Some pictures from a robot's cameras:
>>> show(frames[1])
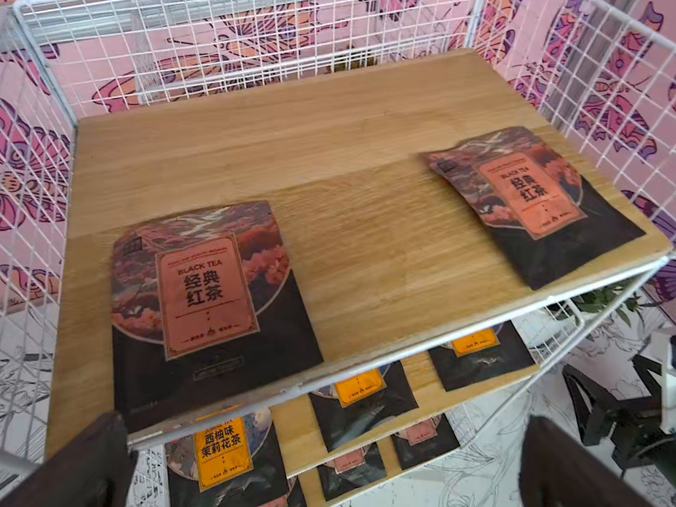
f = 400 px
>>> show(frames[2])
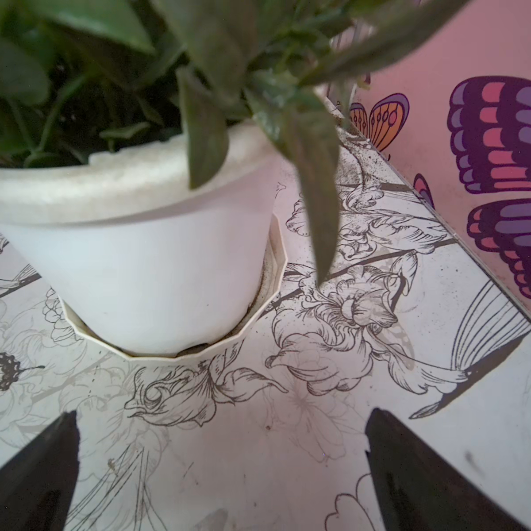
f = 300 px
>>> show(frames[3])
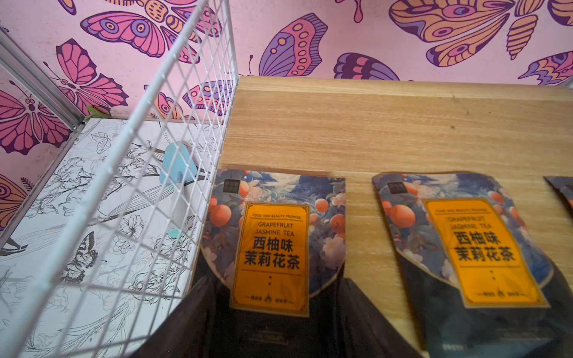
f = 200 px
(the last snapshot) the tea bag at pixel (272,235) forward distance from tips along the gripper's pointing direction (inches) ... 0.6
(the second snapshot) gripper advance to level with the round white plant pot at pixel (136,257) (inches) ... 1.1
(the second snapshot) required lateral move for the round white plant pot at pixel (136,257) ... left
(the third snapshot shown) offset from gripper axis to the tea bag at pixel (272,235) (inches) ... 0.1 left and 0.7 up
